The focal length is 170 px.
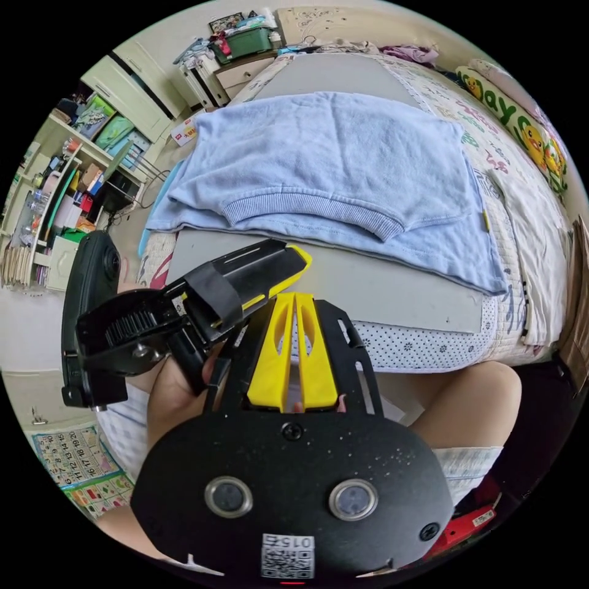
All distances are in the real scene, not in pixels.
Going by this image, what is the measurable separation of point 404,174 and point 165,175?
84.07 inches

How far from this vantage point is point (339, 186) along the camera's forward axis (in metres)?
0.207

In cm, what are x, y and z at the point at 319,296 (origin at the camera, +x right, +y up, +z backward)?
(3.2, 0.4, -21.6)

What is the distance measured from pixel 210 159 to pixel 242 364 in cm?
40.0

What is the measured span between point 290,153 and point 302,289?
0.206m

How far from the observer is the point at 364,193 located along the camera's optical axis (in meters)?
0.199

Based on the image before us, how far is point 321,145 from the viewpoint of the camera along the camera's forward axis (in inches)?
7.95

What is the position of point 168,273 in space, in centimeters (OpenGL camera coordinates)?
(-23.5, 4.9, -26.9)

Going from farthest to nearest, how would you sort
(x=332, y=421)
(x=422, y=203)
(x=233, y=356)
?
(x=422, y=203) → (x=233, y=356) → (x=332, y=421)

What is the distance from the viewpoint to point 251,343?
0.265ft

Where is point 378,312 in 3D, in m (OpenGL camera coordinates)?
(0.108, -0.017, -0.202)

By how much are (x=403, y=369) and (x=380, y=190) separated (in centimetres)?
25.6

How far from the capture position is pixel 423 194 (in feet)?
0.588

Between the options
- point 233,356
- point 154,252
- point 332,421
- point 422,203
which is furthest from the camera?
point 154,252

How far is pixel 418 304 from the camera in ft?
0.625

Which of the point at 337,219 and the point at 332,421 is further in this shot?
the point at 337,219

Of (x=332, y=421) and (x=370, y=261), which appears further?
(x=370, y=261)

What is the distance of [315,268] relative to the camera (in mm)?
220

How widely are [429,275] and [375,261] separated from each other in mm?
81

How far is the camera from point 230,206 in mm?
223

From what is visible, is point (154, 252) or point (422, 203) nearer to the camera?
point (422, 203)

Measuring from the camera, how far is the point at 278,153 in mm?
203
